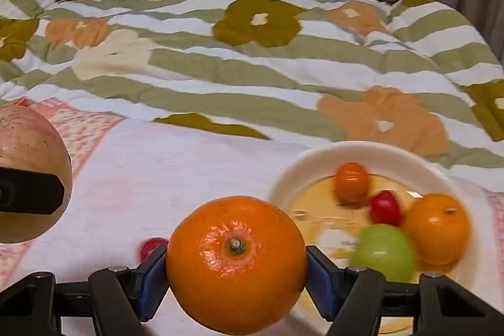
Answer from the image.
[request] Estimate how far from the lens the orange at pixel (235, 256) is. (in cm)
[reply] 11.3
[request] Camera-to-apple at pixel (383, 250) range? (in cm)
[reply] 23.0
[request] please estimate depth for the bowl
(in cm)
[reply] 32.2
